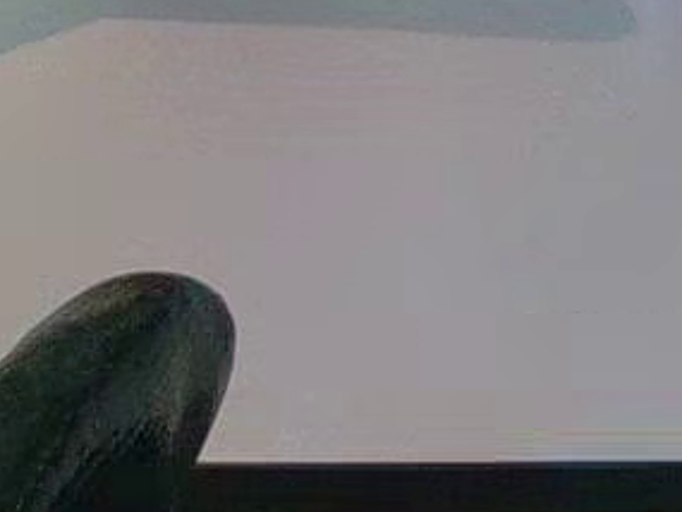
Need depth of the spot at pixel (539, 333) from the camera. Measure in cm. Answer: The spot at pixel (539, 333) is at a depth of 24.6 cm.
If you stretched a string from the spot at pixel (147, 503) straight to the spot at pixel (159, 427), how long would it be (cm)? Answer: A straight line from the spot at pixel (147, 503) to the spot at pixel (159, 427) would be 0.7 cm long.
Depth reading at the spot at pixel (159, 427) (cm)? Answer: The camera sees the spot at pixel (159, 427) at a depth of 8.5 cm.
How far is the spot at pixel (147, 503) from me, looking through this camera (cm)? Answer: Seen from the camera, the spot at pixel (147, 503) lies at a depth of 8.3 cm.
